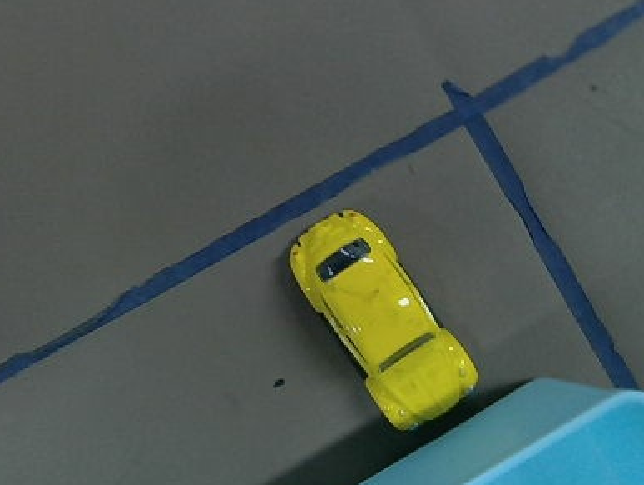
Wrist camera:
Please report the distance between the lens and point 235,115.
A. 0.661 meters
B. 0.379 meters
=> B. 0.379 meters
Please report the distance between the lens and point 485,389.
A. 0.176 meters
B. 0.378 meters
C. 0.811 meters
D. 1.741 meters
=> B. 0.378 meters
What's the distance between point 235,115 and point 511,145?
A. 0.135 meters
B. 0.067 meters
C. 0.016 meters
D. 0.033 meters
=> A. 0.135 meters
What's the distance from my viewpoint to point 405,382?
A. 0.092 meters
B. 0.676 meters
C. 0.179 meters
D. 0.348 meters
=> D. 0.348 meters
